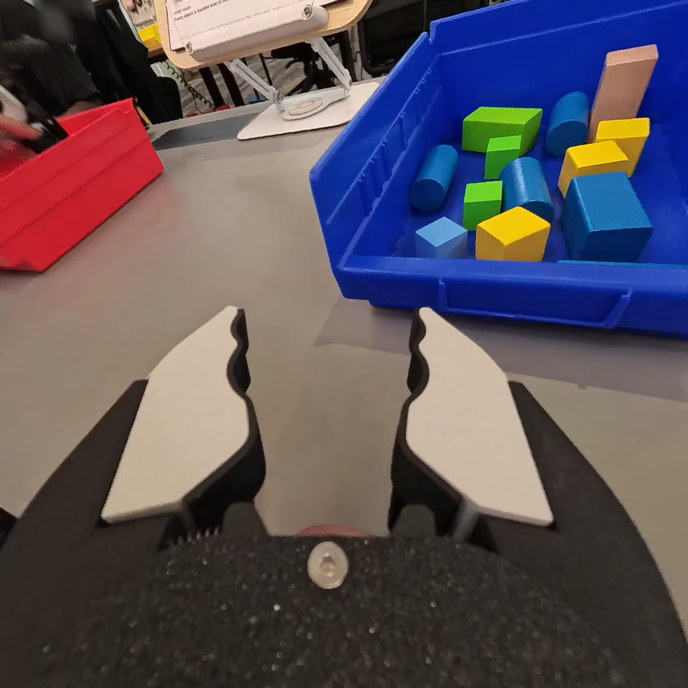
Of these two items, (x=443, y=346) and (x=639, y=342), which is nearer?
(x=443, y=346)

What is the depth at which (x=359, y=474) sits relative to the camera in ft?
0.565

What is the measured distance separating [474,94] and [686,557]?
1.281 feet

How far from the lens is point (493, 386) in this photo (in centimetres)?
9.0

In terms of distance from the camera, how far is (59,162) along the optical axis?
40.8 cm

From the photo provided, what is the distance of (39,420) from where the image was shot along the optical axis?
0.826 feet

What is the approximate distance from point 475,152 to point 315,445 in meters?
0.329

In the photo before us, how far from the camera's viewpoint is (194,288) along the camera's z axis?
313 mm

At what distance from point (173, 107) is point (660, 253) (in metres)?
1.910

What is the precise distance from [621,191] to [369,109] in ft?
0.536

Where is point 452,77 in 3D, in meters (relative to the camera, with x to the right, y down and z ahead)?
(0.108, -0.268, 0.332)

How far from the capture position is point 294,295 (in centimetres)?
27.2

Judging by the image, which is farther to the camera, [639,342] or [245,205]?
[245,205]

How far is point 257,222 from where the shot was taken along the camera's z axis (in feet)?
1.202

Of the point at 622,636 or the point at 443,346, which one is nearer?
the point at 622,636

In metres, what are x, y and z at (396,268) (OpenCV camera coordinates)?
(0.029, -0.042, 0.187)

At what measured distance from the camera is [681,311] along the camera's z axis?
14.5 centimetres
